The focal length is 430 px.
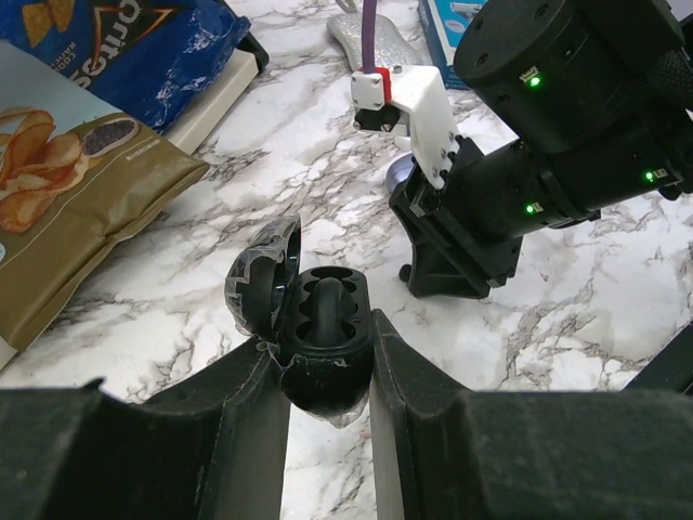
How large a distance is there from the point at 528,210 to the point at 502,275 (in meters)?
0.055

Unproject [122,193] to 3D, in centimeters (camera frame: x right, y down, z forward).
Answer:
(-17.6, -5.6, 32.6)

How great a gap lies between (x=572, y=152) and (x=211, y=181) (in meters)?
0.322

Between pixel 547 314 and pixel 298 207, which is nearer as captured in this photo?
pixel 547 314

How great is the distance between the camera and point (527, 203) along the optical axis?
0.239 meters

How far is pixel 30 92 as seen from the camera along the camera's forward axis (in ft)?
1.174

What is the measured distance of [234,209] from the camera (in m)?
0.401

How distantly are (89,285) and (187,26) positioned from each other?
25.4cm

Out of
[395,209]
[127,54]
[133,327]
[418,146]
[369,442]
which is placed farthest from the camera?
[127,54]

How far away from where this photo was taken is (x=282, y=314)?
110 millimetres

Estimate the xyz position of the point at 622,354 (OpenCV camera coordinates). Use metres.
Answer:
(0.234, 0.077, 0.359)

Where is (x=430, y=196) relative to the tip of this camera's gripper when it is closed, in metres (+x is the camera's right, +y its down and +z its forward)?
(0.055, -0.060, 0.103)

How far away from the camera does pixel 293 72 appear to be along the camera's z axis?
51.9 centimetres

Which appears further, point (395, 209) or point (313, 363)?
point (395, 209)

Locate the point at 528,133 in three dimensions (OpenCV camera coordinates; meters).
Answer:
(0.084, -0.062, 0.198)

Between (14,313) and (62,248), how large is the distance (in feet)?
0.174

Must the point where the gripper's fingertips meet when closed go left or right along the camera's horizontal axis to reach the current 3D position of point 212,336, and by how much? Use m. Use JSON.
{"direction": "left", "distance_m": 0.101}

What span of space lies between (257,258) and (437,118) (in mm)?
201

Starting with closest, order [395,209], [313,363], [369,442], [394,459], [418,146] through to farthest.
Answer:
[394,459]
[313,363]
[418,146]
[395,209]
[369,442]

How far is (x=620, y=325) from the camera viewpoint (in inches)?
14.73

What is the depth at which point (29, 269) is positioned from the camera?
30.1cm

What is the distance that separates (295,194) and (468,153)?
188mm

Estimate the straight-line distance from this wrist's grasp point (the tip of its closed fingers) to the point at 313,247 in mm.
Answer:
241

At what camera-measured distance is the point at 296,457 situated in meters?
0.293

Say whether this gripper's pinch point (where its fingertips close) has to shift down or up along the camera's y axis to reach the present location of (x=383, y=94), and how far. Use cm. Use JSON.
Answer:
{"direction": "up", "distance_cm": 11.2}

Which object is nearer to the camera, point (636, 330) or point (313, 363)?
point (313, 363)

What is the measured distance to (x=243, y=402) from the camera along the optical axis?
2.94 inches
